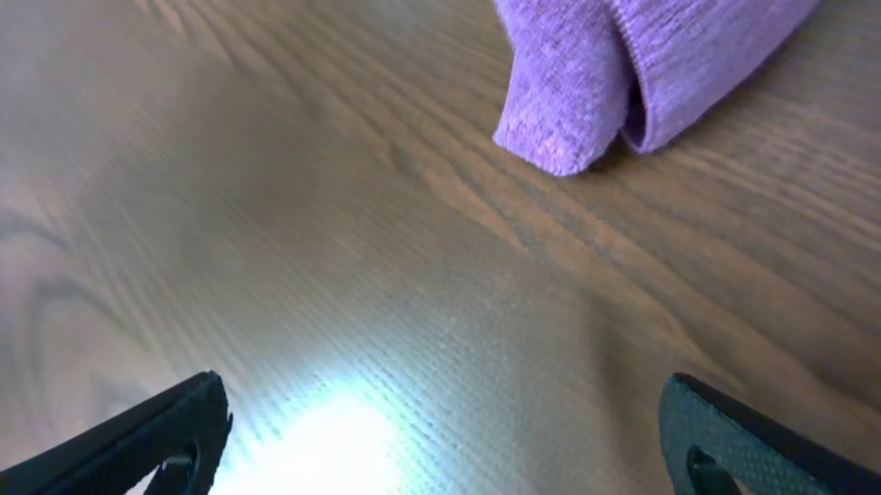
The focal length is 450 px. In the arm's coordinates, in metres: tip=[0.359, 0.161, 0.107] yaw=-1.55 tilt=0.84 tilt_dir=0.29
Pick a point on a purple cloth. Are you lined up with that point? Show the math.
Purple cloth: at (576, 91)
Spot straight below the gripper: (513, 414)
Offset right in the picture ≈ 0.041 m
Offset up in the picture ≈ 0.124 m
Picture right, in the arm's axes = (cos(yaw), sin(yaw)) = (cos(-1.55), sin(-1.55)) = (0.021, -1.000)
Picture up, in the arm's axes = (-sin(yaw), cos(yaw)) = (1.000, 0.021)
Move = offset right * picture right + offset up * picture up = 0.041 * (0.021, -1.000) + 0.124 * (1.000, 0.021) = (0.125, -0.038) m
Target = tip + move = (0.359, 0.161) + (0.125, -0.038) = (0.484, 0.123) m
Distance to move = sqrt(0.125^2 + (-0.038)^2) = 0.131 m
Lined up (within 0.02 m)? 0.131 >= 0.02, so no
